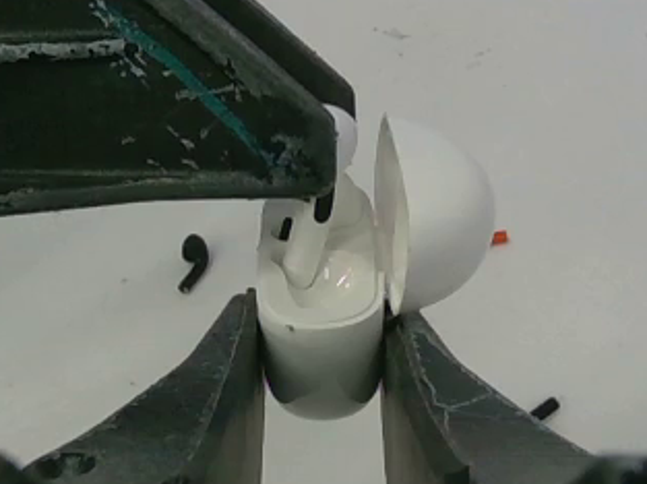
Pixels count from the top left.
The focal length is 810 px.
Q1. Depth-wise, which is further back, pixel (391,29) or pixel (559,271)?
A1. pixel (391,29)

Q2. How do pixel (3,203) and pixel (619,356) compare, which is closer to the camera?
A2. pixel (3,203)

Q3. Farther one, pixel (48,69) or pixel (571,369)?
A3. pixel (571,369)

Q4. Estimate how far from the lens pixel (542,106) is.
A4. ~49.8 centimetres

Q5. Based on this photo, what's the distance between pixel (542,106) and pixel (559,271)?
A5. ~13.5 centimetres

